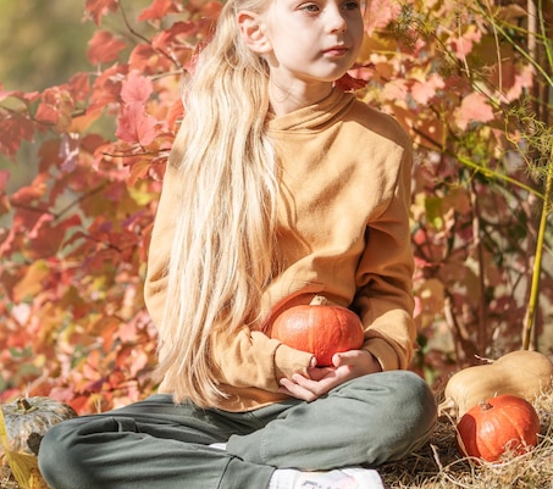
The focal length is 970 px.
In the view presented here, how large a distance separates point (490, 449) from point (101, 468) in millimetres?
877

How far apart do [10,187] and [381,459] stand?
8507 millimetres

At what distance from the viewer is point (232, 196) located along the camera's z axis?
8.05 ft

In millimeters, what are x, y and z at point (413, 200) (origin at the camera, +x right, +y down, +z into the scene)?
(468, -151, 3323)

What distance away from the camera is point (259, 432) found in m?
2.32

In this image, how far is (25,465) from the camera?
7.72 ft

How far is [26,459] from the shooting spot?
236 centimetres

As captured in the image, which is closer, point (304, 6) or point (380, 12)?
point (304, 6)

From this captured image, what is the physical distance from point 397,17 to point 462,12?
0.21 meters

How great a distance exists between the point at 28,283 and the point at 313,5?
1.50 metres

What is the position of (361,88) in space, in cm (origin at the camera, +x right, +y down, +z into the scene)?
(25, -46, 288)

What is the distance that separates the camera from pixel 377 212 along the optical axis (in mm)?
2474

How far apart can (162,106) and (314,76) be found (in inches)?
34.6

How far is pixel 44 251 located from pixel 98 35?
28.3 inches

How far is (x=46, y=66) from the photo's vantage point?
12004mm

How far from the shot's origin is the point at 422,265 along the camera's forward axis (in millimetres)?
3272

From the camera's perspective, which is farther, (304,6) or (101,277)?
(101,277)

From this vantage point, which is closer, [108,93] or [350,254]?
[350,254]

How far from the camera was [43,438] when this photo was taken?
7.48 ft

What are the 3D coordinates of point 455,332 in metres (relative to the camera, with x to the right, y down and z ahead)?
(0.62, 0.31, 3.38)

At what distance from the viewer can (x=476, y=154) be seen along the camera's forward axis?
3.18 metres
